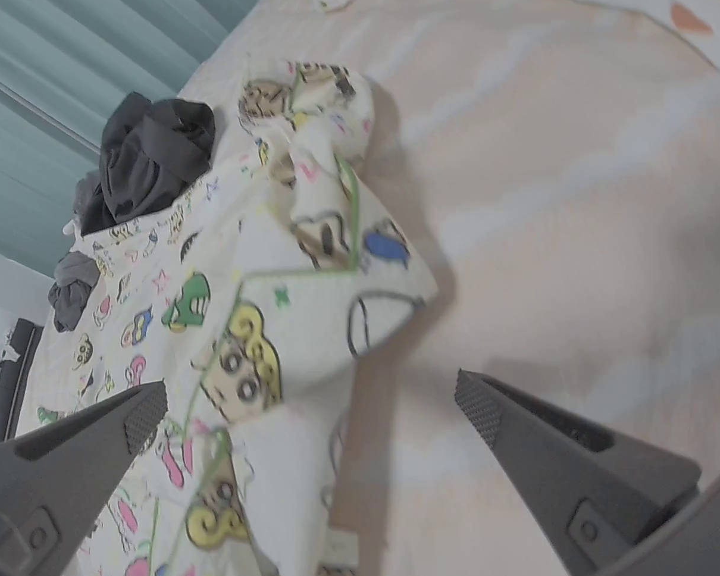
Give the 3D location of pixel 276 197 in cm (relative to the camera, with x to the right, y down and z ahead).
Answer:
(-4.2, -4.5, 14.6)

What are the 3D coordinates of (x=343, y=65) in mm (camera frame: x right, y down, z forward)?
(-8, -192, 226)

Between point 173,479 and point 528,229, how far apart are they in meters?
0.209

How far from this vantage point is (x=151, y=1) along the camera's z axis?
2.357 ft

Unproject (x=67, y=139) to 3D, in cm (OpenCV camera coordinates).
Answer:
(-154.6, -74.0, 104.6)

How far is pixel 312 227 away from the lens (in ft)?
0.399

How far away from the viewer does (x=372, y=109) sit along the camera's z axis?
165mm

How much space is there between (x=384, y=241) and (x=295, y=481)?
0.090 meters

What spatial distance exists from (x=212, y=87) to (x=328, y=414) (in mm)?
642

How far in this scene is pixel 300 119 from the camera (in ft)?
0.557

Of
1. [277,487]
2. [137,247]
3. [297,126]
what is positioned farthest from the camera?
[137,247]

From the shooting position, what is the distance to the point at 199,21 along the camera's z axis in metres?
0.871

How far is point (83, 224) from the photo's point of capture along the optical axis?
34.0 cm

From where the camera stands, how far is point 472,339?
117 millimetres

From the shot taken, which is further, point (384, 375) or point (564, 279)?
point (384, 375)

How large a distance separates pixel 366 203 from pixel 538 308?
7.5cm

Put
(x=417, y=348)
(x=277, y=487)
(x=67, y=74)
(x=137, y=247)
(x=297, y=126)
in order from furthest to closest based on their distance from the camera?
(x=67, y=74) > (x=137, y=247) > (x=297, y=126) > (x=417, y=348) > (x=277, y=487)

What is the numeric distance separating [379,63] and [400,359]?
0.206 meters

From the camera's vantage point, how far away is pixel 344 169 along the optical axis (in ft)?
0.405

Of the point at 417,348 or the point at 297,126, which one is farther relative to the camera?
the point at 297,126

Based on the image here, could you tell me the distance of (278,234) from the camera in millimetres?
123

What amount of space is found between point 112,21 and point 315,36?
132.8 centimetres

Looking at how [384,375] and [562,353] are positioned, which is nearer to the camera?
[562,353]
